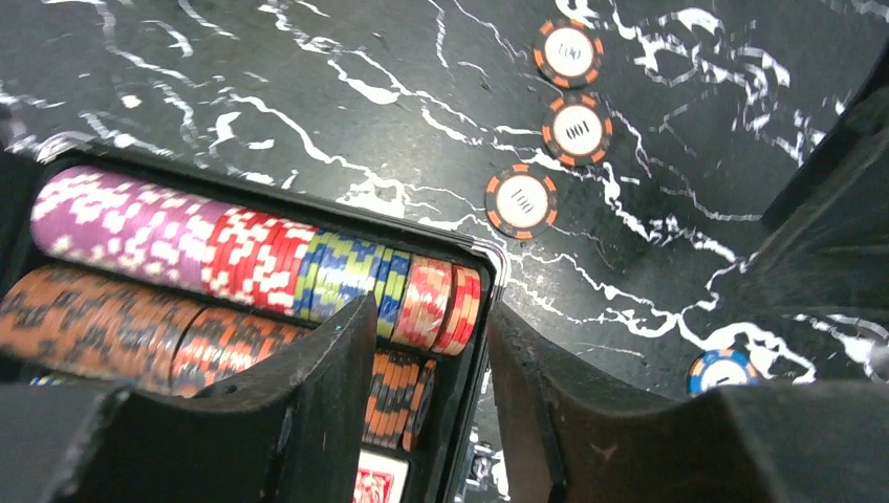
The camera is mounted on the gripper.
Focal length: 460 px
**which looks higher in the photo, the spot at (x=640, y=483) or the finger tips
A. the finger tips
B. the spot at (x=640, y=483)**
A.

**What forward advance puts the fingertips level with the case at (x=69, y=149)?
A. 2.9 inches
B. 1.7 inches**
A.

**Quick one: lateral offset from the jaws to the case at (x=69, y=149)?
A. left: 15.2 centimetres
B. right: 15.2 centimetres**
A.

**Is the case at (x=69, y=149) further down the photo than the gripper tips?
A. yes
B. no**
B.

